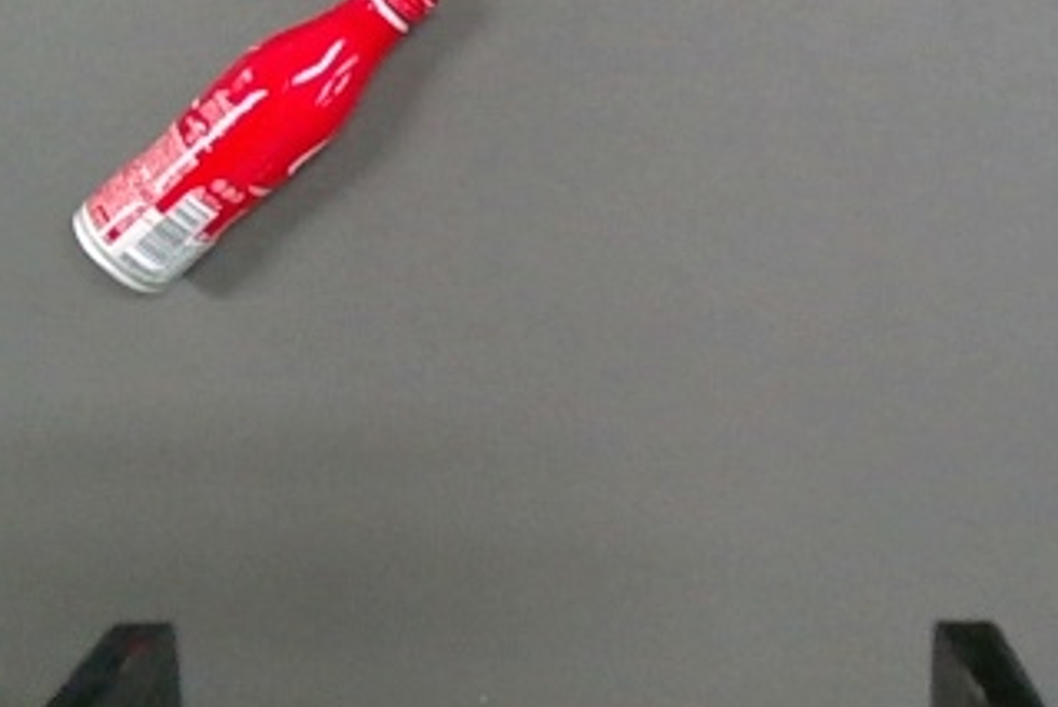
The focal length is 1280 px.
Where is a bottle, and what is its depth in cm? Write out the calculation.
Position in the image: (280, 104)
Edges: (219, 77), (300, 164)
Size in the image = √((300 - 219)² + (164 - 77)²) = 119 px
Real size ≈ 5.0 cm
Depth = focal length × real size / size in the image = 1280 × 5.0 / 119 = 53.8 cm
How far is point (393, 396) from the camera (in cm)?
60.9
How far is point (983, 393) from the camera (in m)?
0.607
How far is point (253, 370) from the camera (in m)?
0.608
